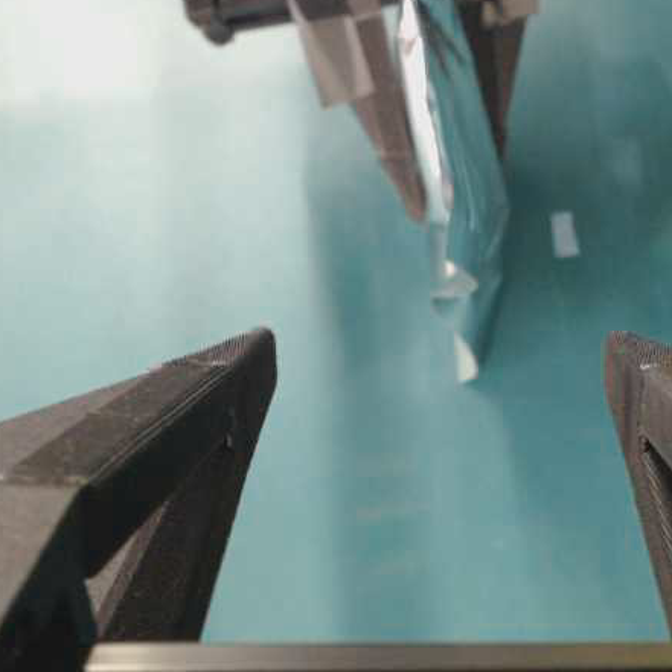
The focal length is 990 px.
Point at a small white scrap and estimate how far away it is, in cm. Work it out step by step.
Pixel: (564, 226)
Endpoints: (560, 213), (568, 258)
Apparent size = sqrt((568 - 560)^2 + (258 - 213)^2) = 46 px
Real size ≈ 1.9 cm
Depth = focal length * real size / apparent size = 990 * 1.9 / 46 = 40.9 cm
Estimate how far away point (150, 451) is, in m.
0.108
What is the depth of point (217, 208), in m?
0.404
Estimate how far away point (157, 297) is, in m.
0.393
